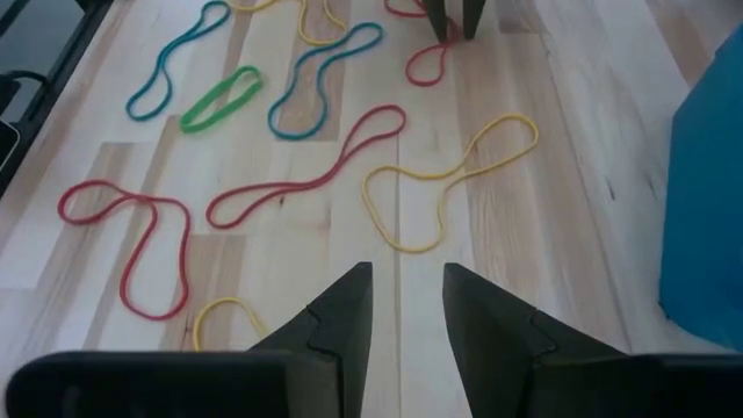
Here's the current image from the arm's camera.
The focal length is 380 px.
Query: gripper to the teal bin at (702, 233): go left or go right?
Result: right
Query: Give the along-axis distance from the fingertip plane to the teal bin.
Result: about 7.3 centimeters
